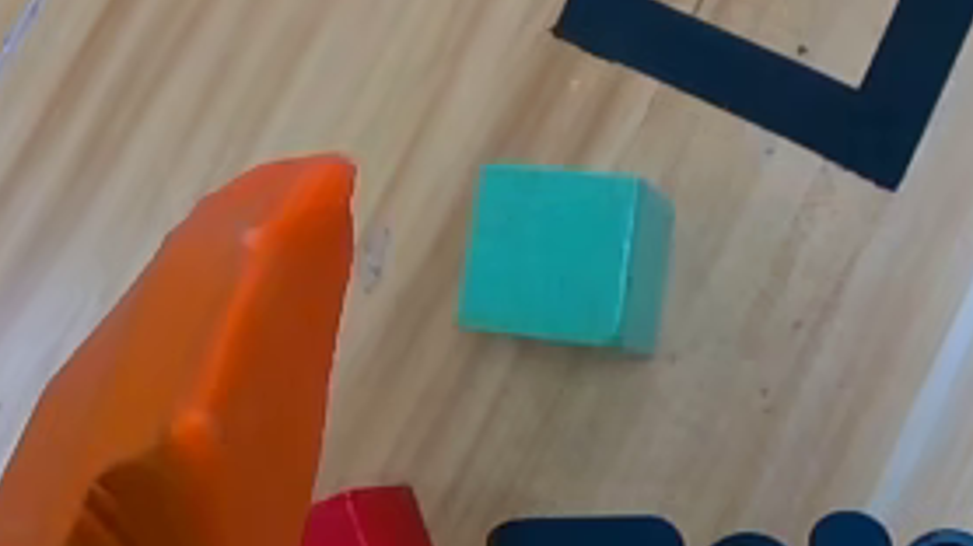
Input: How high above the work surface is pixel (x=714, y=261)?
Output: around 0.000 meters
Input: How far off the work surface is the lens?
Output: around 0.349 meters
